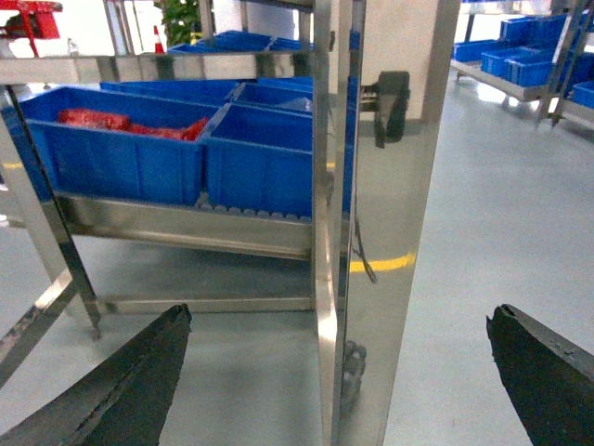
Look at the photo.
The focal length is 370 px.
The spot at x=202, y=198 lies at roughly 92.9 centimetres from the camera.
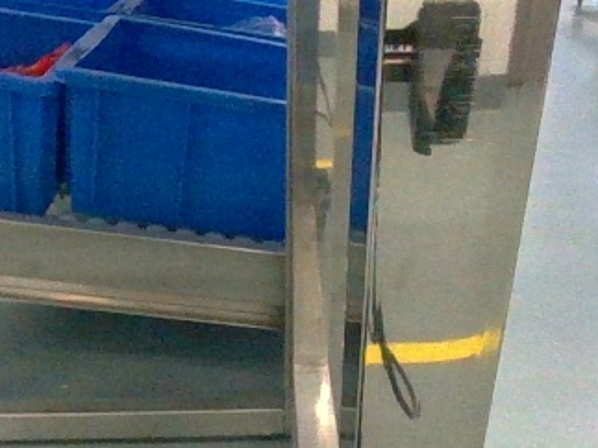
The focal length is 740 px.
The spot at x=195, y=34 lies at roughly 112.5 centimetres from the camera.
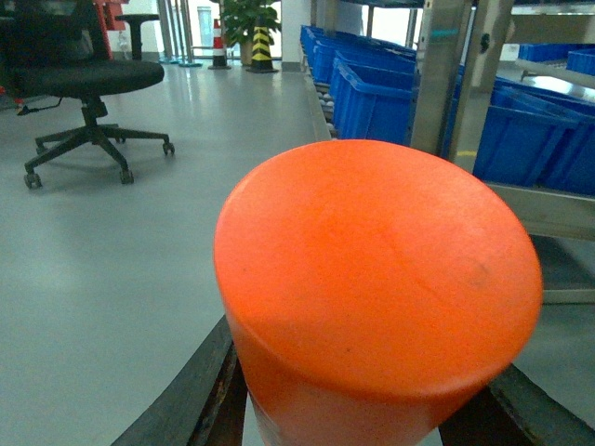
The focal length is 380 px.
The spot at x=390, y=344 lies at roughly 6.0 centimetres from the camera.
